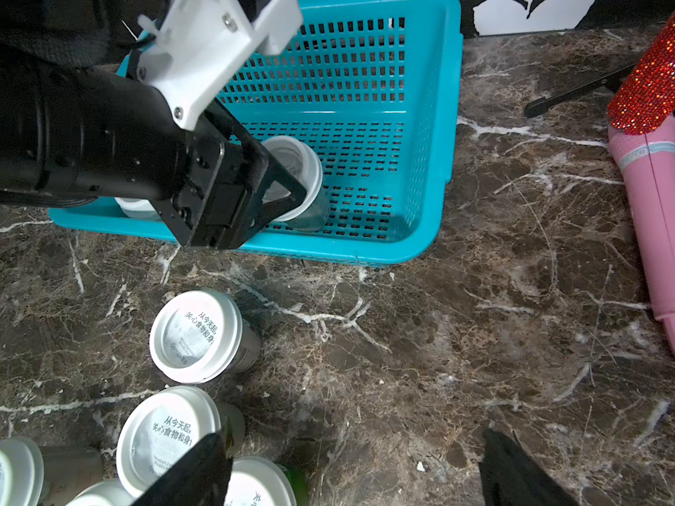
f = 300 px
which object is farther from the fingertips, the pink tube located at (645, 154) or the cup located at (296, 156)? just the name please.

The pink tube

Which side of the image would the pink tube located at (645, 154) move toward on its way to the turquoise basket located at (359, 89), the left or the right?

Left

